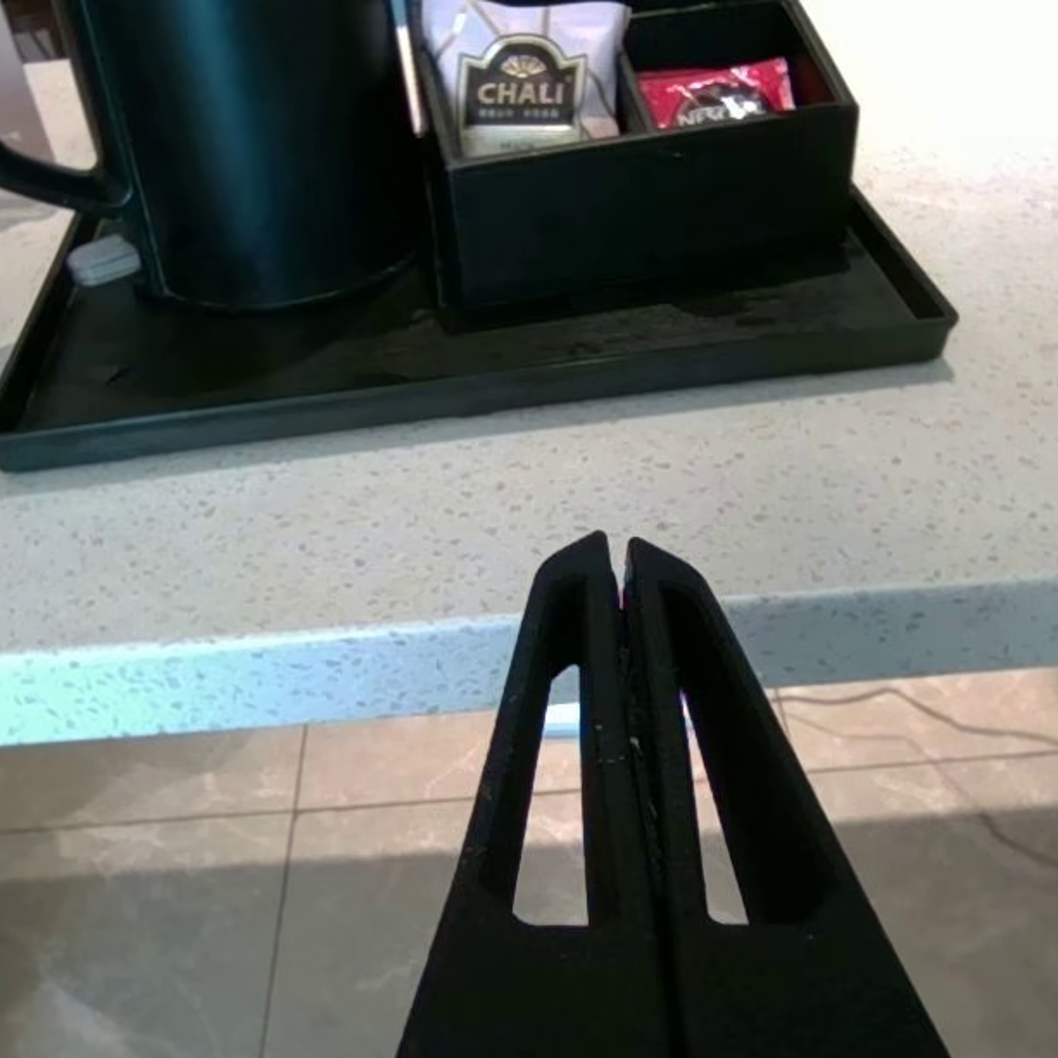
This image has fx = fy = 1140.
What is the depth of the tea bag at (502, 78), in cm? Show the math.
Physical size ≈ 7.2 cm
Edge pixels: (440, 78), (615, 78)
Apparent size = 615 − 440 = 175 px
Distance from the camera = focal length × physical size ÷ apparent size = 1140 × 7.2 ÷ 175 = 46.9 cm
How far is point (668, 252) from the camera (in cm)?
47.6
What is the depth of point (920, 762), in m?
1.35
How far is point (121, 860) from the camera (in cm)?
138.2
